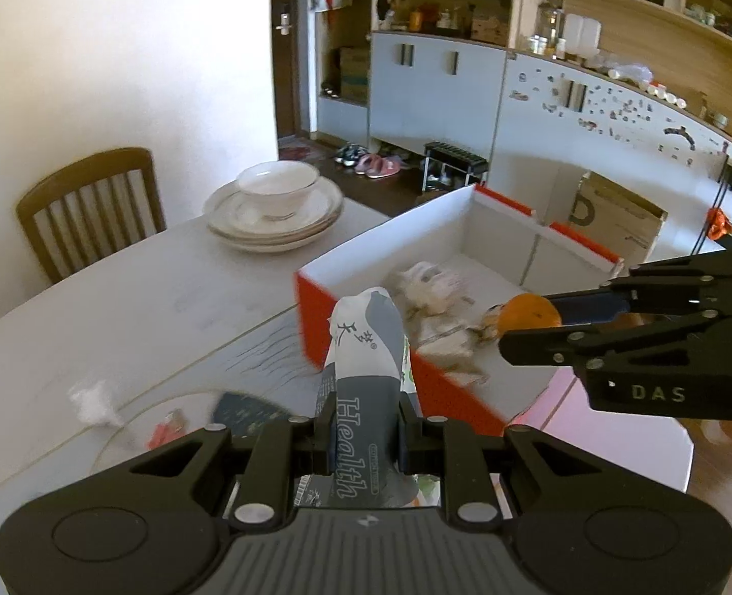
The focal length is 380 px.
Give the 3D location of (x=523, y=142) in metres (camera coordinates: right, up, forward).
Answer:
(0.819, 0.819, 1.764)

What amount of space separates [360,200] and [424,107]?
2.348 feet

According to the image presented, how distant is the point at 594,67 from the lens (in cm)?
136.8

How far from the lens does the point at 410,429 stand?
0.337ft

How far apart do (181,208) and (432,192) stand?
58.88 inches

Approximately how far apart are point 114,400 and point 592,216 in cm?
182.1

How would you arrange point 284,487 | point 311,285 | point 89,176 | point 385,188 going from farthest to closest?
point 385,188
point 89,176
point 311,285
point 284,487

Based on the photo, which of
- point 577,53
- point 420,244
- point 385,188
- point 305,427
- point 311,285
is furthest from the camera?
point 385,188

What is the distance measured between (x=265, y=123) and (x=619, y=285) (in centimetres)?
132.0

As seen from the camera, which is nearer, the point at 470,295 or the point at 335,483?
the point at 335,483

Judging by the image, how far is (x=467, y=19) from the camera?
1.83 meters

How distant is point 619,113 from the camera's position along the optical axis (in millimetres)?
1303

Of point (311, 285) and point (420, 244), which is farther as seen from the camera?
point (420, 244)

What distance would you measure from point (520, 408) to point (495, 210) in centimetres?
24.6

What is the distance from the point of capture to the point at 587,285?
397 millimetres

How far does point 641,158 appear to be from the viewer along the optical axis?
1.32 metres

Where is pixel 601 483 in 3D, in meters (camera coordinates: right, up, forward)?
(0.048, -0.037, 0.060)

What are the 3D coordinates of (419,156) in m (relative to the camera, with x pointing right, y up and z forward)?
(0.361, 0.965, 2.472)

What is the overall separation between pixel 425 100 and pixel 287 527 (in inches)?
95.07

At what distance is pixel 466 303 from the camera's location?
450mm

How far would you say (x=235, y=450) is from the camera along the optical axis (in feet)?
0.29

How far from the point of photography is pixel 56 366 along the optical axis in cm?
34.8

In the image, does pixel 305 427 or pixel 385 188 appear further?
pixel 385 188
